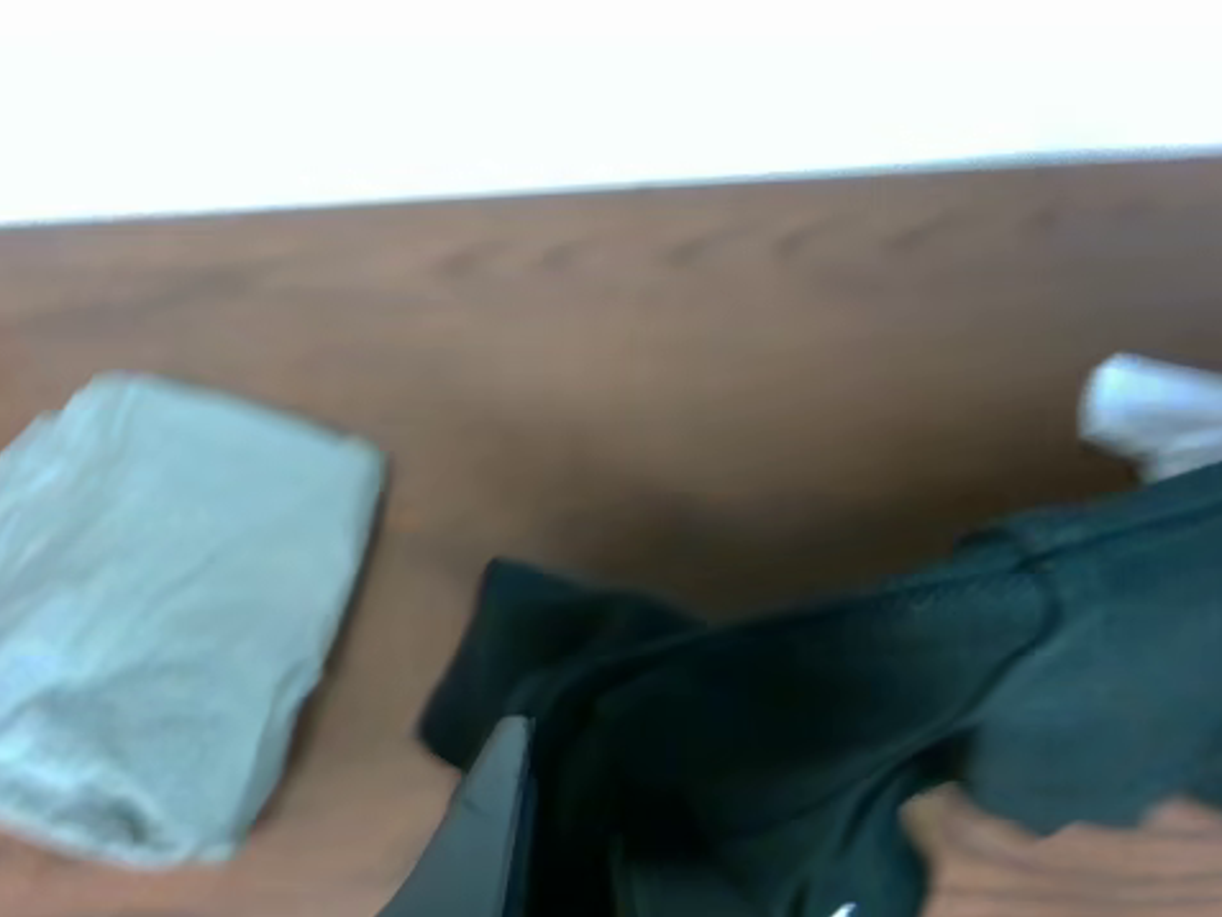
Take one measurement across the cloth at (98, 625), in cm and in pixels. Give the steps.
True size ≈ 28.5 cm
Edge pixels: (17, 831), (192, 390)
Size in the image = √((192 − 17)² + (831 − 390)²) = 474 px
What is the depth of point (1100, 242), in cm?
72.9
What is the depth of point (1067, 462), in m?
0.61
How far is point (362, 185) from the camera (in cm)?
75.9
